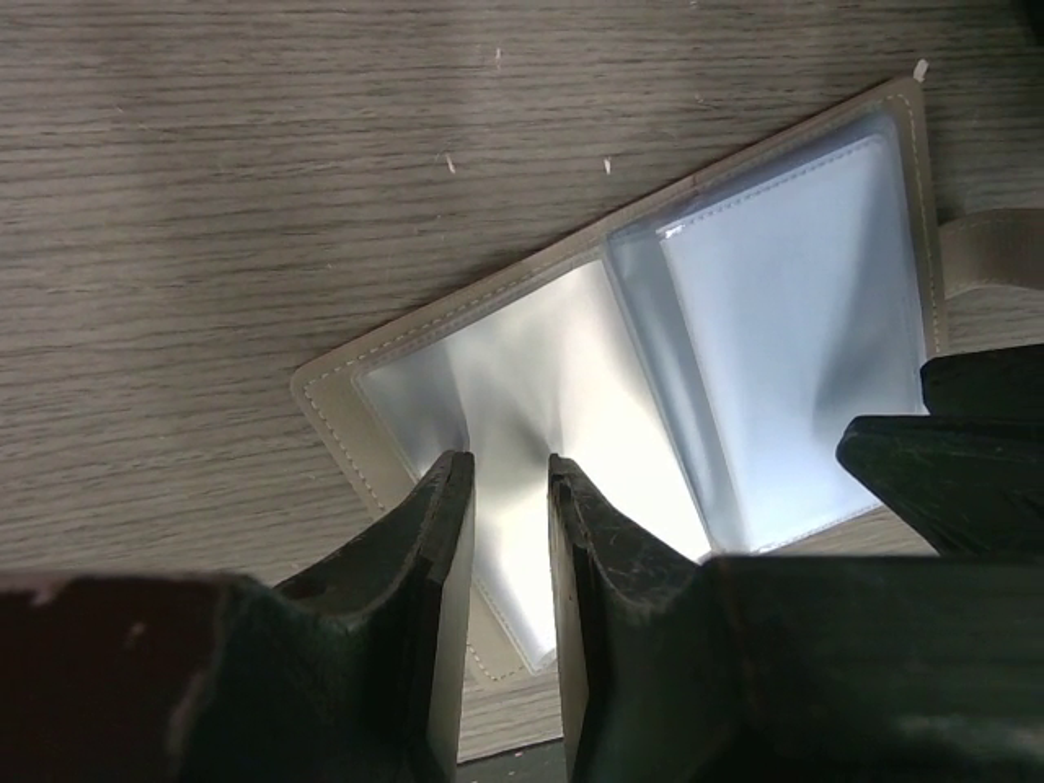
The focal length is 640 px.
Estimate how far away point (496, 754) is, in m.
0.199
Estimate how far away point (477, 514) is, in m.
0.162
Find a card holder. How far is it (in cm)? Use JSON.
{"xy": [682, 349], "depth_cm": 15.0}
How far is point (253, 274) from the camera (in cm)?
13.1
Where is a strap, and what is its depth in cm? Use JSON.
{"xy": [990, 248], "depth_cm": 16.5}
